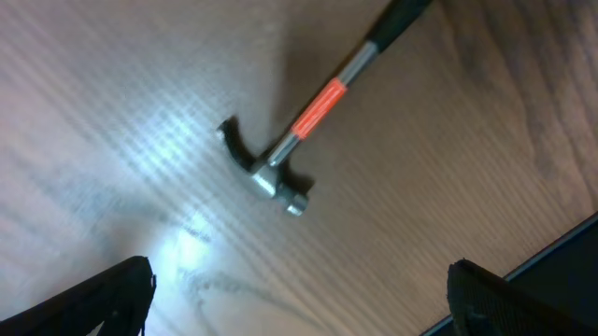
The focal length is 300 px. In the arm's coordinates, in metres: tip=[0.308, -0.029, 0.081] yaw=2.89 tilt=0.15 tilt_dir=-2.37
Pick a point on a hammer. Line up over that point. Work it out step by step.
Hammer: at (264, 178)
Where the gripper would land: (288, 175)
Error right in the image ≈ -0.013 m
Error up in the image ≈ 0.004 m
Image right, in the arm's axes = (cos(yaw), sin(yaw)) = (cos(2.89), sin(2.89)) = (-0.969, 0.249)
Image up, in the arm's axes = (-sin(yaw), cos(yaw)) = (-0.249, -0.969)
Move = error right × image right + error up × image up = -0.013 × (-0.969, 0.249) + 0.004 × (-0.249, -0.969) = (0.012, -0.007) m
Goal = tip + move = (0.308, -0.029) + (0.012, -0.007) = (0.320, -0.036) m
Distance to move = √(0.012² + (-0.007)²) = 0.014 m
Lined up before moving (within 0.02 m)? 0.014 < 0.02, so yes
